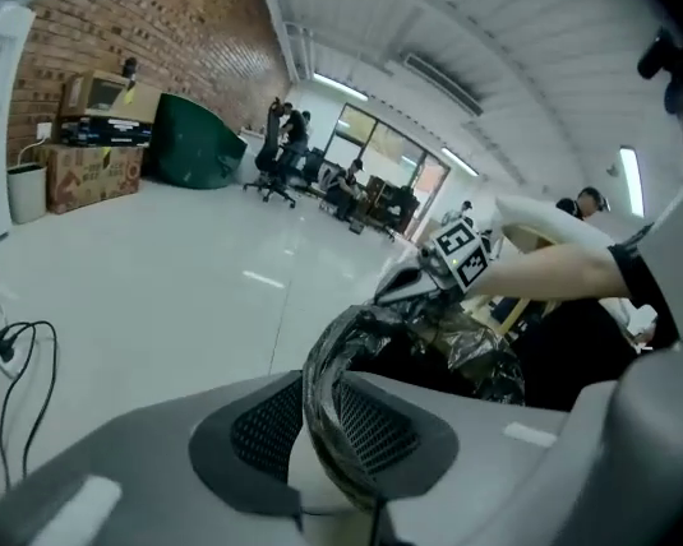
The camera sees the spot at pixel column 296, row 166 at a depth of 210.5cm.
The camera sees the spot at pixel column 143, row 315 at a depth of 34.3cm.
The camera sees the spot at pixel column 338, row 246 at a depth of 171.4cm.
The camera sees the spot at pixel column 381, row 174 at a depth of 497.7cm.
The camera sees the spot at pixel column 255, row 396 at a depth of 6.3cm.
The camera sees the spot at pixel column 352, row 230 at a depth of 274.3cm.
